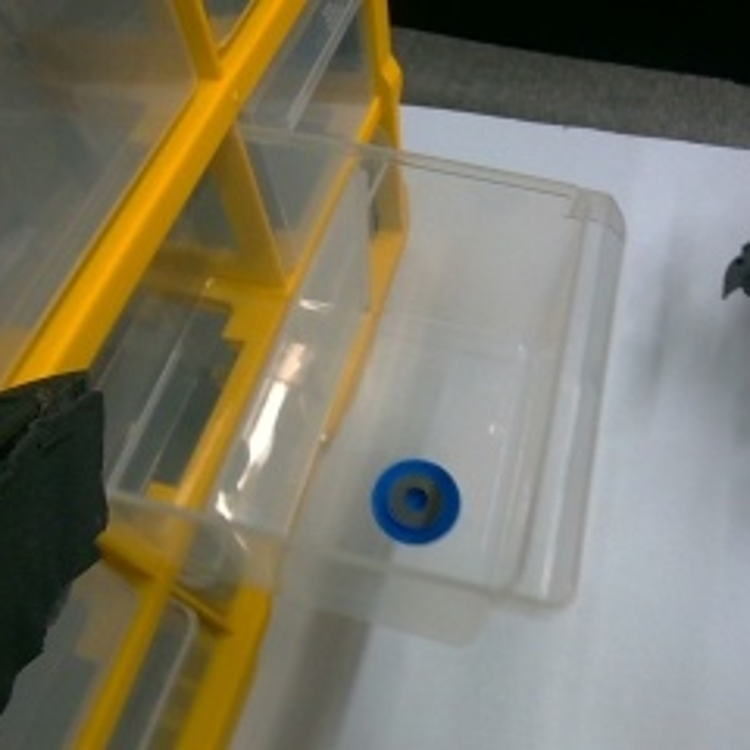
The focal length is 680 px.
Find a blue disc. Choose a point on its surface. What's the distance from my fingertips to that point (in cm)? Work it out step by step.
Where the fingertips would meet: pixel (429, 420), depth ≈ 11.4 cm
Blue disc: pixel (414, 492), depth ≈ 22.4 cm
Ahead = object depth - fingertip depth = 22.4 - 11.4 = 11.0 cm
Right of the fingertips ≈ 0.4 cm
Down from the fingertips ≈ 3.1 cm
Total distance = sqrt(ahead^2 + right^2 + down^2) = sqrt(11.0^2 + 0.4^2 + 3.1^2) = 11.4 cm
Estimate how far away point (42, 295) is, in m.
0.153
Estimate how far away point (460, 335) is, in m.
0.267
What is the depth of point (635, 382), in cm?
37.5
